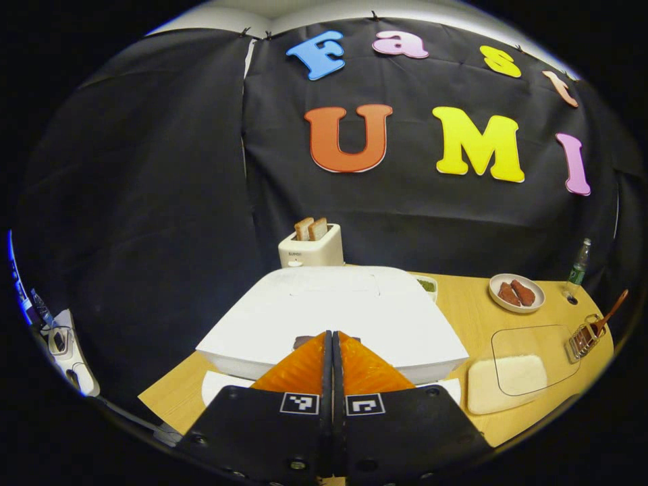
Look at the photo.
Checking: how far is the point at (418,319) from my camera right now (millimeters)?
175 mm

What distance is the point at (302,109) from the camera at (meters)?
0.645 m

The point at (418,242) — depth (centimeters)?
67.8 cm

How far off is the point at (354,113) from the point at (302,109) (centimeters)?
19.6 cm

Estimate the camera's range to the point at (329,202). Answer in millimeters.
724 mm

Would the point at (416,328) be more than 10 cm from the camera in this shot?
Yes

